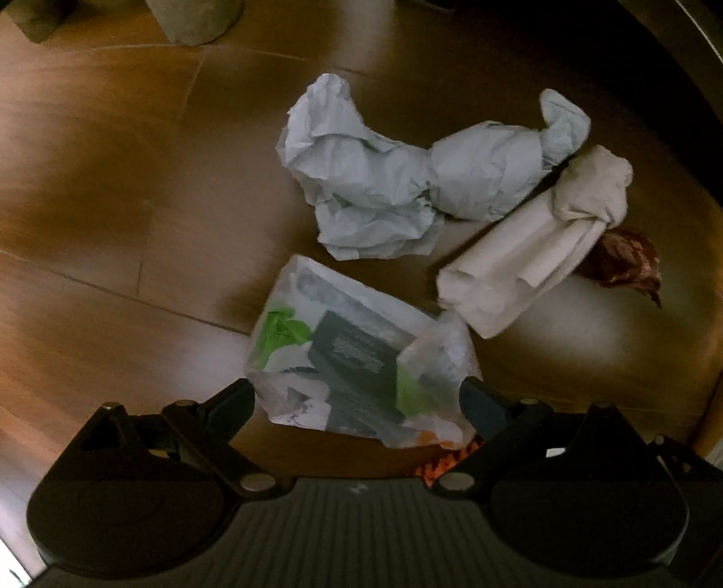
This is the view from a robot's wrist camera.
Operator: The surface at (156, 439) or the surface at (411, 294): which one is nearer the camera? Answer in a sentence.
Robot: The surface at (156, 439) sits closer.
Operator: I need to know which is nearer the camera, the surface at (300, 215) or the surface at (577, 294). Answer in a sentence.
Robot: The surface at (300, 215) is closer to the camera.
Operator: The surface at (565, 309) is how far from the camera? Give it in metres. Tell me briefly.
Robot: 0.162 metres or so.
